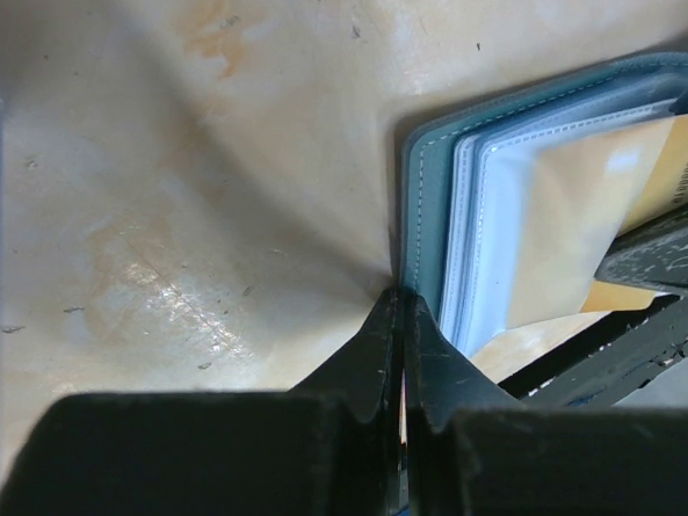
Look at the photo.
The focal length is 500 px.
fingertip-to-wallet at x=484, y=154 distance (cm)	5.6
